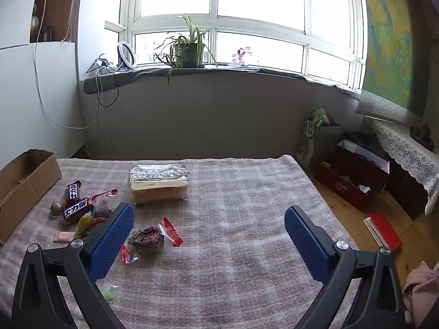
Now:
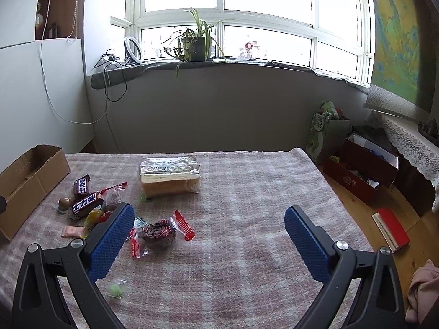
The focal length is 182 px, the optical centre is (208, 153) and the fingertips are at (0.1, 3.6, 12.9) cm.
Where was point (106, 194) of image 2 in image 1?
[97, 200]
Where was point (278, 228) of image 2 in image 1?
[266, 234]
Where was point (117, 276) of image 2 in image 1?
[108, 281]
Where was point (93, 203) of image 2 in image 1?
[84, 209]
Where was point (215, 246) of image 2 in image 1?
[203, 253]
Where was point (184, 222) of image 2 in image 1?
[173, 228]
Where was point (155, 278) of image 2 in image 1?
[144, 283]
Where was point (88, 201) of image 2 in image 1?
[79, 206]
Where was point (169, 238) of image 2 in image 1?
[158, 244]
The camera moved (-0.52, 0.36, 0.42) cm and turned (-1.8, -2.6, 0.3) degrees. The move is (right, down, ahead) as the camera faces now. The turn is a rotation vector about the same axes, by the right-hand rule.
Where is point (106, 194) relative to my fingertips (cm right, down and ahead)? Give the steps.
In image 1: (97, 200)
Lens distortion: too large to triangulate
Estimated depth ~ 26.0 cm
Right of the camera ~ -16.6 cm
Down from the camera ~ 6.7 cm
From the fingertips = (right, down, depth) - fingertips = (-16.6, 6.7, 26.0) - (0.1, 3.6, 12.9) = (-16.7, 3.1, 13.1) cm
Between the fingers? no
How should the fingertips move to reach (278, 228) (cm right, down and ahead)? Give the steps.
In image 1: (266, 234)
Lens distortion: too large to triangulate
Estimated depth ~ 24.2 cm
Right of the camera ~ 10.6 cm
Down from the camera ~ 11.1 cm
From the fingertips = (right, down, depth) - fingertips = (10.6, 11.1, 24.2) - (0.1, 3.6, 12.9) = (10.5, 7.5, 11.3) cm
Between the fingers? no
